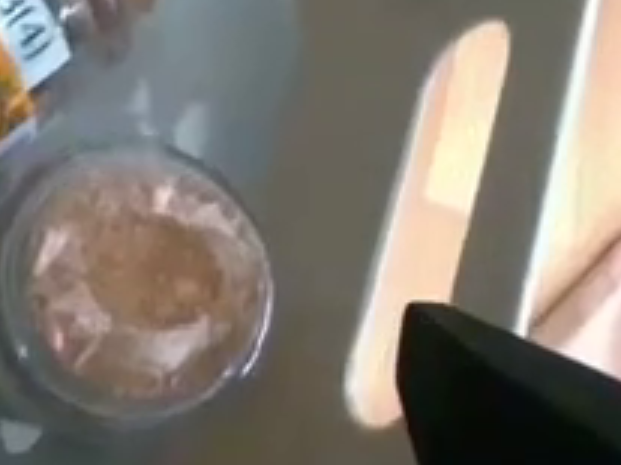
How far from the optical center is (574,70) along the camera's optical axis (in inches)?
4.94

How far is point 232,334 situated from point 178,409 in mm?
11

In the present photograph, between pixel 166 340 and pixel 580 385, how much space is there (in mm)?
47

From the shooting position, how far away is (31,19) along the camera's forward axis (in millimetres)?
136

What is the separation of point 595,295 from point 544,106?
98 millimetres

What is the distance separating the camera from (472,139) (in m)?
0.22

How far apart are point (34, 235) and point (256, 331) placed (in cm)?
3.0

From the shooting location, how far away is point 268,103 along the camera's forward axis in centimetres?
19.7

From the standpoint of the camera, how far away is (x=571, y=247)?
222 mm

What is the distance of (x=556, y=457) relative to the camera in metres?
0.09

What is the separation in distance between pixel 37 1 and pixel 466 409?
0.08 metres

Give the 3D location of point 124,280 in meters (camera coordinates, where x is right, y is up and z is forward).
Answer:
(-0.023, -0.006, 0.117)

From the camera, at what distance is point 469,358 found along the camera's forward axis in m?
0.10

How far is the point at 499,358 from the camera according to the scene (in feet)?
0.32

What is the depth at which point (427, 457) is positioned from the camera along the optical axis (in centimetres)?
10.7

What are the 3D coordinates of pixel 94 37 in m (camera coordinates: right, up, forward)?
(-0.033, 0.030, 0.147)

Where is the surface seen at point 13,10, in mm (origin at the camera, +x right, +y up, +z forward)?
(-42, 32, 134)
